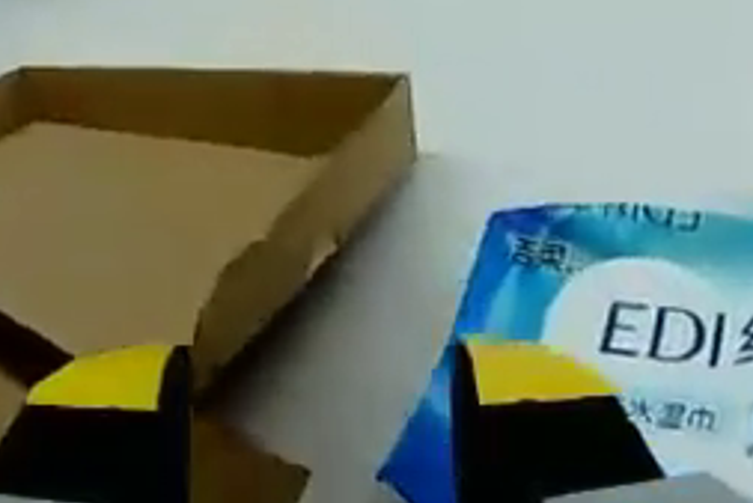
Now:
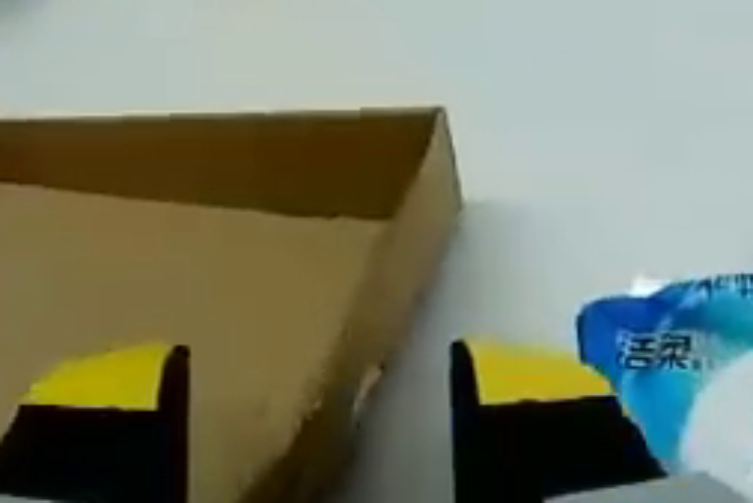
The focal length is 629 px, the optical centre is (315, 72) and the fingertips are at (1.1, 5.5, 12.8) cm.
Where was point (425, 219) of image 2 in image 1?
[381, 151]
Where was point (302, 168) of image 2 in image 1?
[296, 113]
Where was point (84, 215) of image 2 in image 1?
[118, 143]
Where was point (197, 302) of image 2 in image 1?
[196, 222]
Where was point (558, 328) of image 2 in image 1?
[472, 243]
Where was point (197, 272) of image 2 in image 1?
[207, 186]
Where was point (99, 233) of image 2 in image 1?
[130, 156]
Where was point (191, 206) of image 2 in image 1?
[203, 144]
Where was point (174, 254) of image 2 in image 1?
[190, 172]
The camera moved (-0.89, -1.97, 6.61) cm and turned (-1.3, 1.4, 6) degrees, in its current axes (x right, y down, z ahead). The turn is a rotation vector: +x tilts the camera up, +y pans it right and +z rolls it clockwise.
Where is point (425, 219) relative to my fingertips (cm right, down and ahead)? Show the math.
In image 1: (381, 151)
Lens distortion: small
Without the rotation = (381, 151) rotated by (1.3, -1.4, -6) degrees = (372, 130)
Parallax in y = 130 - 219 = -89 px
Pixels from centre = 130 - 72 = 58 px
Depth = (focal length * move down - pixels from centre * move ahead) / parallax = (629 * (-1.97) - 58 * 6.61) / (-89) = (-1239.13 - 383.38) / (-89) = -1622.51 / (-89) = 18.2 cm
Right of the camera: about 3.3 cm
Down from the camera: about 4.4 cm
From the fingertips = (right, down, depth) - fingertips = (3.3, 4.4, 18.2) - (1.1, 5.5, 12.8) = (2.2, -1.1, 5.4) cm
Would closing now pinch that exact spot? no
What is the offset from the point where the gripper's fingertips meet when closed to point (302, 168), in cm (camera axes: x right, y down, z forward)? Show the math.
In image 1: (296, 113)
Lens distortion: small
Without the rotation = (296, 113) rotated by (1.3, -1.4, -6) degrees = (284, 101)
Parallax in y = 101 - 168 = -67 px
Pixels from centre = 101 - 72 = 29 px
Depth = (focal length * move down - pixels from centre * move ahead) / parallax = (629 * (-1.97) - 29 * 6.61) / (-67) = (-1239.13 - 191.69) / (-67) = -1430.82 / (-67) = 21.4 cm
Right of the camera = (x - centre x) * depth / focal length = (302 - 315) * 21.4 / 629 = -0.4 cm
Down from the camera = (y - centre y) * depth / focal length = (168 - 72) * 21.4 / 629 = 3.3 cm
From the fingertips = (right, down, depth) - fingertips = (-0.4, 3.3, 21.4) - (1.1, 5.5, 12.8) = (-1.5, -2.2, 8.6) cm
Would closing now pinch that exact spot? no
